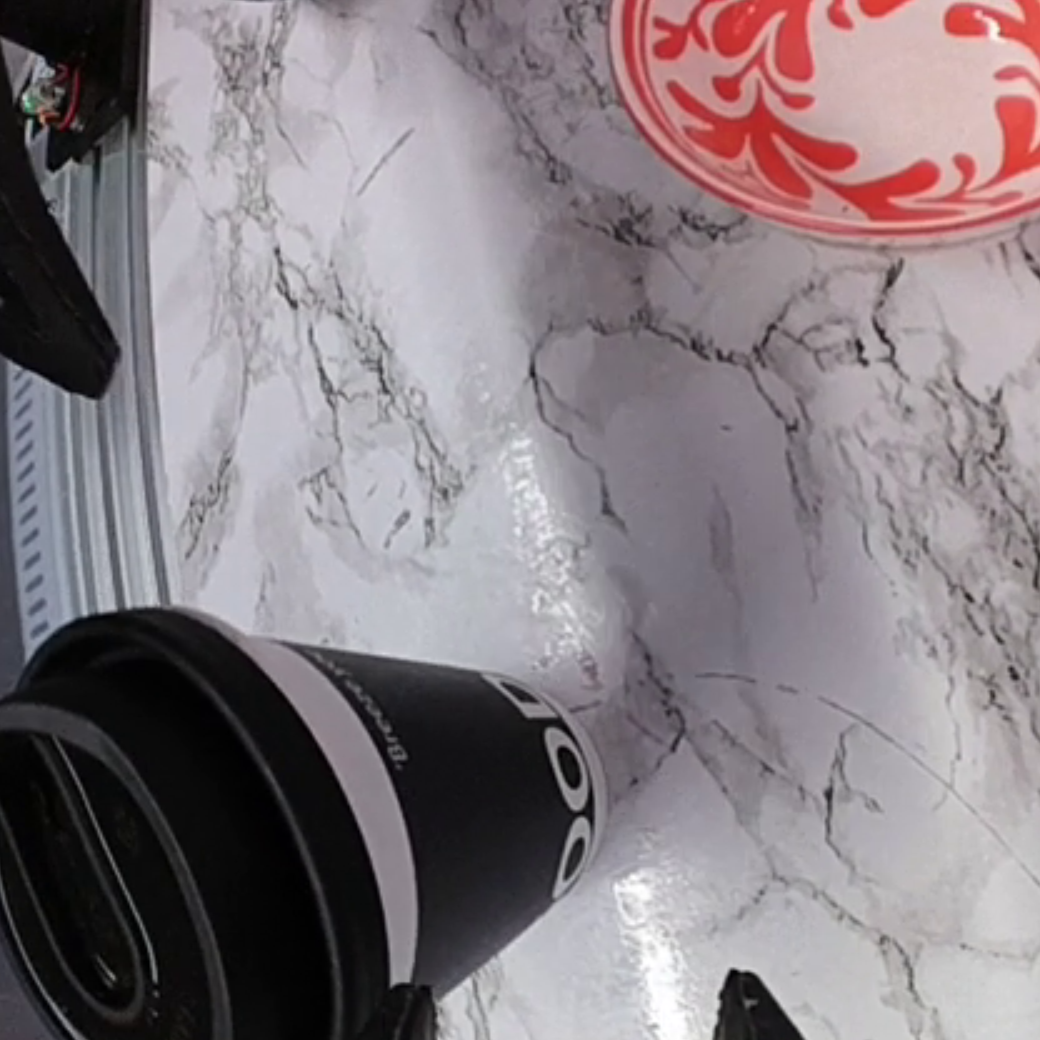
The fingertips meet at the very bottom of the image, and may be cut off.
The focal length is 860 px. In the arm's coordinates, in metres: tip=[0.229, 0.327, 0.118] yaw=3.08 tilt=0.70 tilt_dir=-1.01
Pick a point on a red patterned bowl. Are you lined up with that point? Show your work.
Red patterned bowl: pixel (843, 116)
Where the gripper would land, going straight down: (771, 849)
Gap right in the picture ~ 0.031 m
Gap up in the picture ~ 0.169 m
Picture right, in the arm's axes = (cos(yaw), sin(yaw)) = (cos(3.08), sin(3.08)) = (-0.998, 0.062)
Picture up, in the arm's axes = (-sin(yaw), cos(yaw)) = (-0.062, -0.998)
Move = gap right * picture right + gap up * picture up = 0.031 * (-0.998, 0.062) + 0.169 * (-0.062, -0.998) = (-0.041, -0.167) m
Target = tip + move = (0.229, 0.327) + (-0.041, -0.167) = (0.188, 0.160) m
Distance to move = sqrt((-0.041)**2 + (-0.167)**2) = 0.172 m
Lined up (within 0.02 m)? 0.172 >= 0.02, so no
